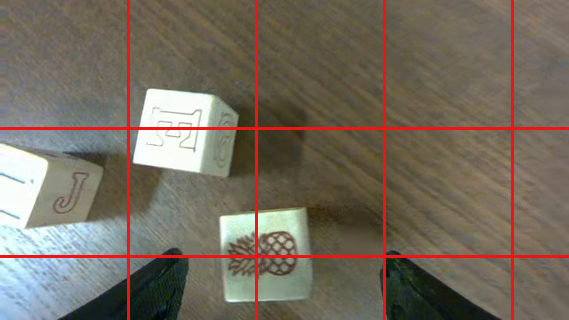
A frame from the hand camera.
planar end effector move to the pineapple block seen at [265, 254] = 0.6 centimeters left; 0.0 centimeters up
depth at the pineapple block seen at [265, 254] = 9.9 centimeters
